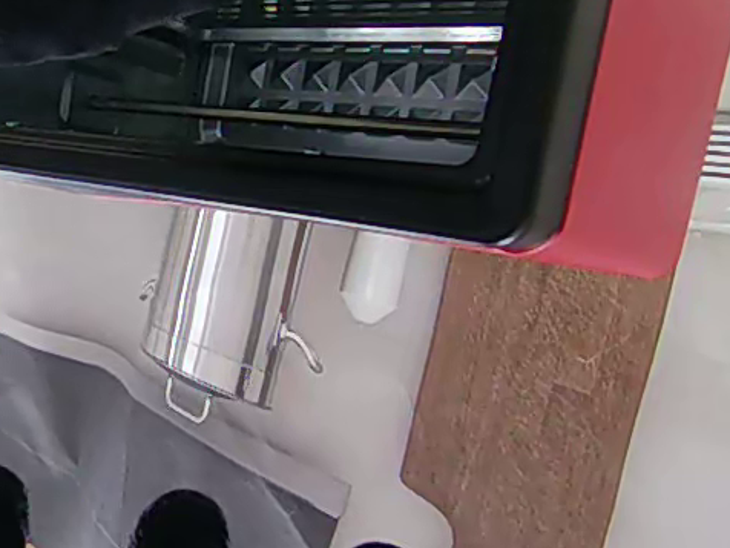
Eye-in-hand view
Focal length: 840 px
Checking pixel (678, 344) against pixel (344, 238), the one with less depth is pixel (678, 344).
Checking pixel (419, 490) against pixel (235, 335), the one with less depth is pixel (419, 490).
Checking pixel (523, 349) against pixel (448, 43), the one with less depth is pixel (448, 43).
